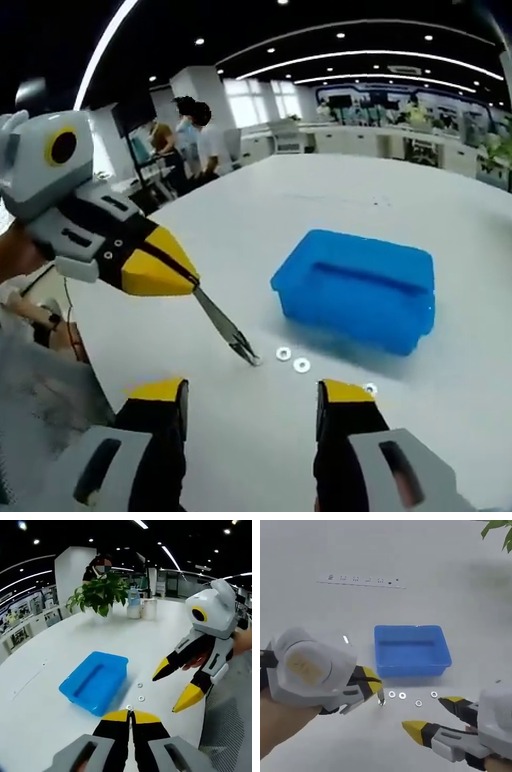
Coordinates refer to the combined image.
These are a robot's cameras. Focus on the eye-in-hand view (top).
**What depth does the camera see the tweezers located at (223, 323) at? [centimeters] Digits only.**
17.0

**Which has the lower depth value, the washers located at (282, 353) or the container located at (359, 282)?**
washers

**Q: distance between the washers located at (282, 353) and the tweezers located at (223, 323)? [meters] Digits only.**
0.087

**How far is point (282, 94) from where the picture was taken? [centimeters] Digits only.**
459.0

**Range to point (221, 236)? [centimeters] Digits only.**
46.3

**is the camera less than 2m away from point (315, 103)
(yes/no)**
No.

